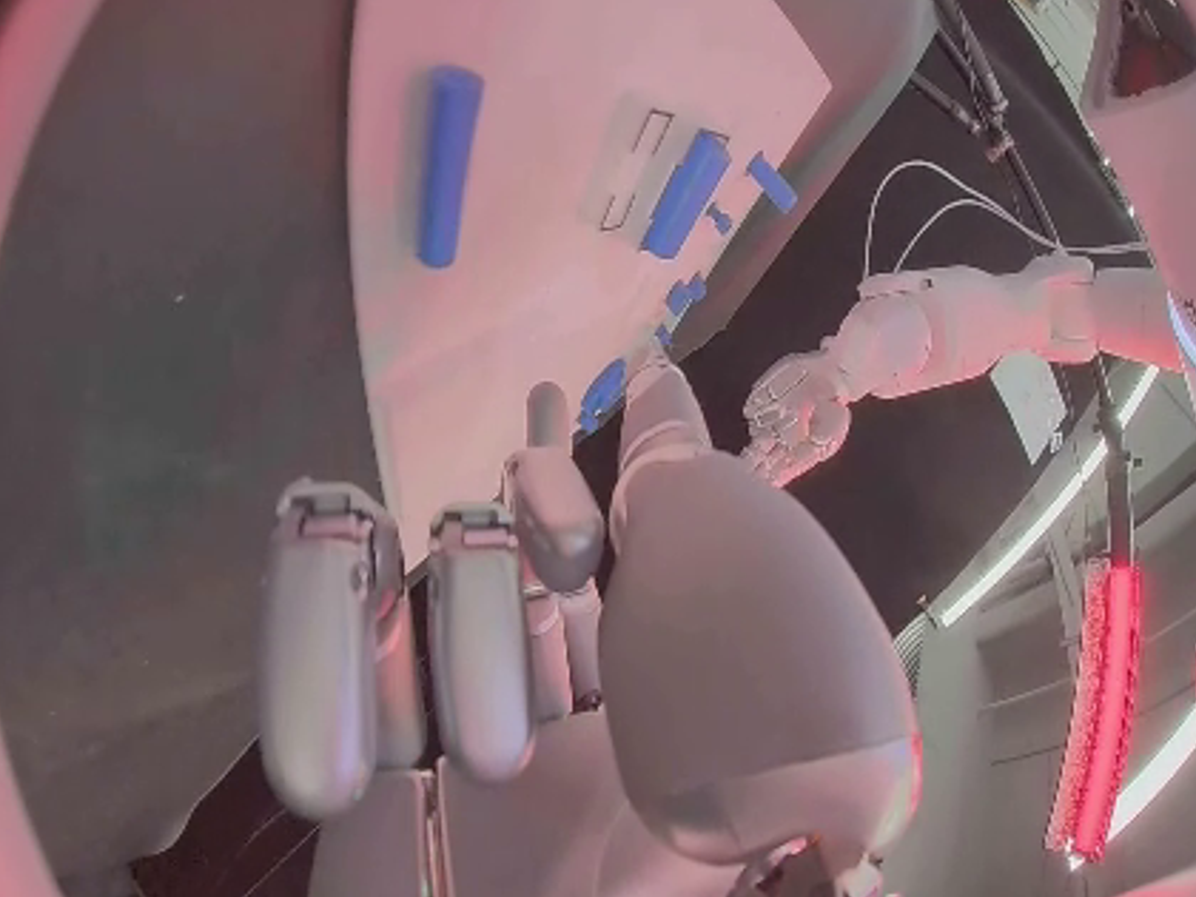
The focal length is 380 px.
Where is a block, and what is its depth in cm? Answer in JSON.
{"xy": [682, 192], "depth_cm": 17.3}
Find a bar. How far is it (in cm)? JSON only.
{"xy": [451, 166], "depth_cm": 8.4}
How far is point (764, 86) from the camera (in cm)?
18.5
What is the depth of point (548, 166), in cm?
12.8
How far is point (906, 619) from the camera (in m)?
1.009
